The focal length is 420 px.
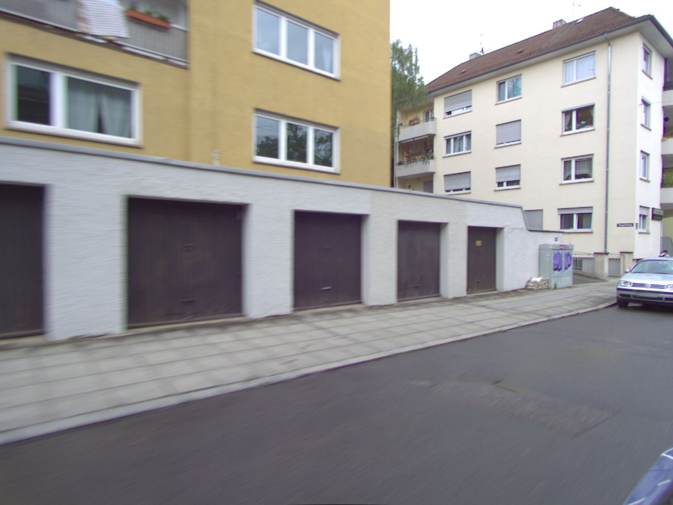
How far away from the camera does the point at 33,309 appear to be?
5.94 m

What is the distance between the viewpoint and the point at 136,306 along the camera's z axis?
6785 mm

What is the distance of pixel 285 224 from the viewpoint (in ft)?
27.2

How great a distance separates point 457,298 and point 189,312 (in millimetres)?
7470

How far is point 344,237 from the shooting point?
9603 millimetres

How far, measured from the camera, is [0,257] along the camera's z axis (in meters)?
5.72

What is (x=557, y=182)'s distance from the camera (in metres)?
25.8

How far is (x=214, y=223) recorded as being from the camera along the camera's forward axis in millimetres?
7593

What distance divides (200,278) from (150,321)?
106 cm

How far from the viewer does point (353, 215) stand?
32.1 ft

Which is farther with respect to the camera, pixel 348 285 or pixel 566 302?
pixel 566 302

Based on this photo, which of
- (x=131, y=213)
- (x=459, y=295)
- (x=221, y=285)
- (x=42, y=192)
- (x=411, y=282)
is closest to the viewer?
(x=42, y=192)

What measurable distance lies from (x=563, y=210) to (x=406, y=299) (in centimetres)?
1947

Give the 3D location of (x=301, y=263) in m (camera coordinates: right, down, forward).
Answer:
(-0.73, 0.22, 8.85)

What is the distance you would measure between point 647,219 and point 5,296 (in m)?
29.7

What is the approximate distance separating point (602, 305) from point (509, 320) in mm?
4749

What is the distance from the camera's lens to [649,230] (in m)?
23.6

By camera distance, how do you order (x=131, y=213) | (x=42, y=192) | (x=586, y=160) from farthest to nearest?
(x=586, y=160), (x=131, y=213), (x=42, y=192)

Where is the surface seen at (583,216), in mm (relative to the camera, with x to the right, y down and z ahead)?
(17768, -2504, 29897)

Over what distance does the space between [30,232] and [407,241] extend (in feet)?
26.3

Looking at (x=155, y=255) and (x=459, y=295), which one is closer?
(x=155, y=255)

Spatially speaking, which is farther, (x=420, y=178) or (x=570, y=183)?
(x=420, y=178)

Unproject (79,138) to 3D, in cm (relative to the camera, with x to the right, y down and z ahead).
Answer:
(-541, -231, 880)
